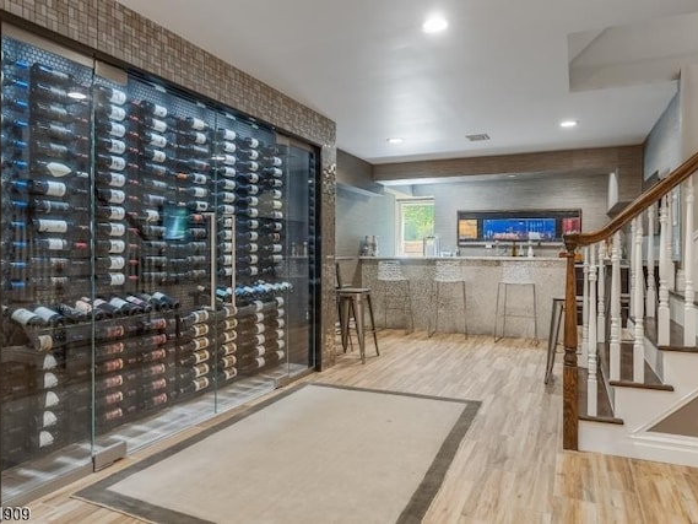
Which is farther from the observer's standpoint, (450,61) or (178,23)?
(450,61)

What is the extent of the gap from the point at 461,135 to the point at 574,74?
162 cm

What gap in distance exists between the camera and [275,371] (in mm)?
4164

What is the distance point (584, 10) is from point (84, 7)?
267cm

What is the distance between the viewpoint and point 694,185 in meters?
3.52

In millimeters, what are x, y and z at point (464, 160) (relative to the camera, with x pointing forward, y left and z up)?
(6800, -1681, 1482)

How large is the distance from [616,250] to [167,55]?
2924 millimetres

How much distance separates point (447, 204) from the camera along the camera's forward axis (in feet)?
27.9

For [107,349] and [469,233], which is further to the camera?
[469,233]

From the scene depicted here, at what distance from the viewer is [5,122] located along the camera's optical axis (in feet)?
7.13

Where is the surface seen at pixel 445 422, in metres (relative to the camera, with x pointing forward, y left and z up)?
(3.13, -0.65, -1.08)

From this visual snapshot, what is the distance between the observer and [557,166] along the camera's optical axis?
6.27 metres

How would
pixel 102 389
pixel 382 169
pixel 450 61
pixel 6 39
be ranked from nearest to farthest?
1. pixel 6 39
2. pixel 102 389
3. pixel 450 61
4. pixel 382 169

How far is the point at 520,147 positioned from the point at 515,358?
9.14ft

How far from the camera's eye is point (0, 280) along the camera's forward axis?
6.82ft

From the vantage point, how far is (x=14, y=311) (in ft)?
7.33

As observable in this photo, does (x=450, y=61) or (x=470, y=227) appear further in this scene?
(x=470, y=227)

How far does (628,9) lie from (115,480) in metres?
3.71

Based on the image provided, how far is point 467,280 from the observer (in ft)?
21.7

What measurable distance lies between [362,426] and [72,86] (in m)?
2.58

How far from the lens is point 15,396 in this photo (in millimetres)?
2252

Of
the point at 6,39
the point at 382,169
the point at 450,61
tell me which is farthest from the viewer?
the point at 382,169

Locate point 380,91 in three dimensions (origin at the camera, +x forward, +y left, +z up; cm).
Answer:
(397, -27, 144)
